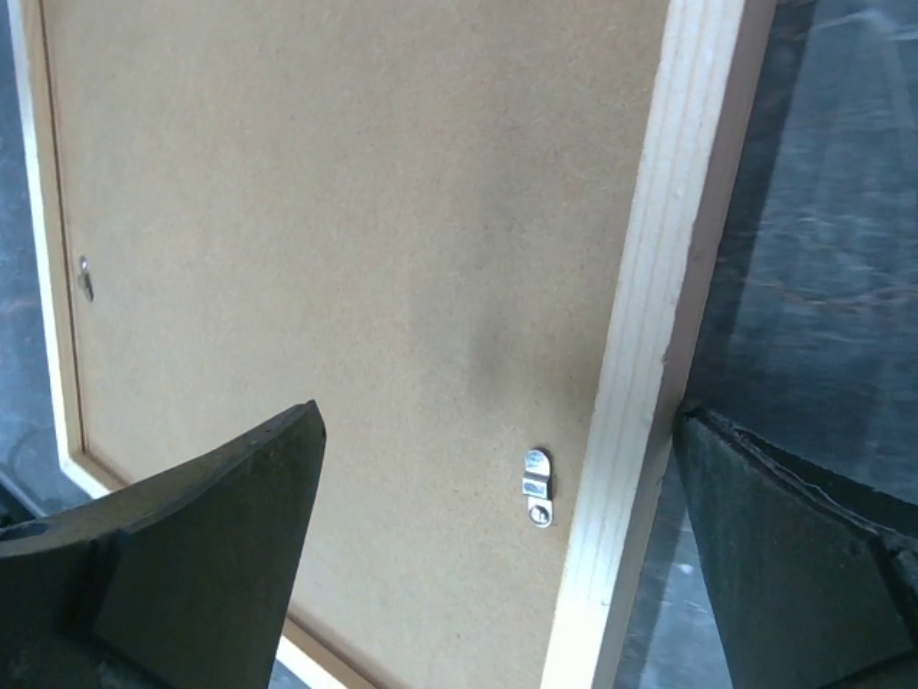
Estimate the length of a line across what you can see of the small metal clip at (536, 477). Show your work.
Physical size ≈ 2.3 cm
Edge pixels: (536, 448), (538, 526)
Size in pixels = √((538 − 536)² + (526 − 448)²) = 78 px
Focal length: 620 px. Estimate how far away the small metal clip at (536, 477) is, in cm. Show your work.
Depth = focal length × physical size ÷ size in pixels = 620 × 2.3 ÷ 78 = 18.3 cm
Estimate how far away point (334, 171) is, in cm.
20.5
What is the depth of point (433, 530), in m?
0.205
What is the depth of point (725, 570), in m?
0.117
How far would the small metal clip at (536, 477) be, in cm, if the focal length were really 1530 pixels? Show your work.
Depth = focal length × physical size ÷ size in pixels = 1530 × 2.3 ÷ 78 = 45.1 cm
